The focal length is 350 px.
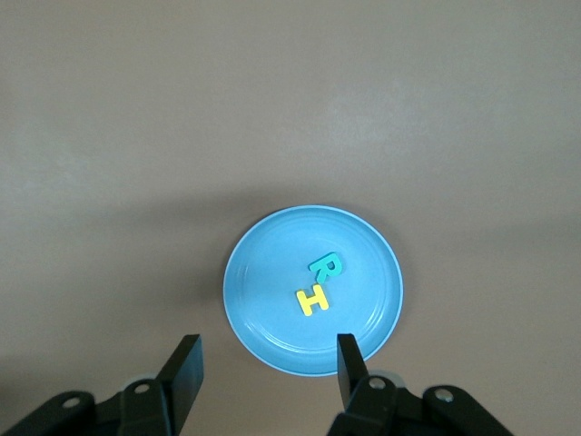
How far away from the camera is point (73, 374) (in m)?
0.438

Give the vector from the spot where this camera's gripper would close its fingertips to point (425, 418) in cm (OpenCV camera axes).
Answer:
(5.0, -0.2, -6.2)

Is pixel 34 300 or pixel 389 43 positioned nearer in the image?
pixel 389 43

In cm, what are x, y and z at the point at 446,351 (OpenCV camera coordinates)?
(18.4, 15.8, 41.8)

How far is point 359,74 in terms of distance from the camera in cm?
37.5

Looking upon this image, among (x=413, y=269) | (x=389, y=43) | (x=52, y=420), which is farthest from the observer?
(x=413, y=269)

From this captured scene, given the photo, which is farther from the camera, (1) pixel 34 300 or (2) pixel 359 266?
(1) pixel 34 300

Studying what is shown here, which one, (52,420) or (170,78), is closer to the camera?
(52,420)

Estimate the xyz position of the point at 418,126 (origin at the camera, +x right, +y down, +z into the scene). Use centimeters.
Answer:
(13.7, -10.1, 38.1)

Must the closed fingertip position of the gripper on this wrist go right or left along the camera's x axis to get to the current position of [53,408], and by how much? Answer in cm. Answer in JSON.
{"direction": "left", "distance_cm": 5.8}

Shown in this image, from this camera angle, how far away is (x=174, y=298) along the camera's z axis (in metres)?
0.418

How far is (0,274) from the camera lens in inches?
16.57

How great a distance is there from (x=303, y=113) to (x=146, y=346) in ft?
1.101

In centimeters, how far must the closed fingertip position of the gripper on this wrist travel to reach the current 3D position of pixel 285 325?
25.4

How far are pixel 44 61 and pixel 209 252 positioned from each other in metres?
0.277

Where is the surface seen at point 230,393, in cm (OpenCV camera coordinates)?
(-7.8, 21.7, 43.5)

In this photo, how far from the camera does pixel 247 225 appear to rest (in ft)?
1.320

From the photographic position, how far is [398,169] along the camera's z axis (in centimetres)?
38.8

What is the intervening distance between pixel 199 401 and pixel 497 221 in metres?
0.417

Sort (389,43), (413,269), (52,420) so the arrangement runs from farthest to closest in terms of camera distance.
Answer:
(413,269)
(389,43)
(52,420)

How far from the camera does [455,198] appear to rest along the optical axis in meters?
0.391

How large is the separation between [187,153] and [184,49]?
11.1 cm

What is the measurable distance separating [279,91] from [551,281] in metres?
0.378

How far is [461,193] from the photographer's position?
15.34 inches

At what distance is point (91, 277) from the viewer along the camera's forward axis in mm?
418

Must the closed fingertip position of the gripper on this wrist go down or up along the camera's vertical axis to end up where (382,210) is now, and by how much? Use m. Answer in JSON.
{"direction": "up", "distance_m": 0.070}

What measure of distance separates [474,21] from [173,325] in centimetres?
47.7
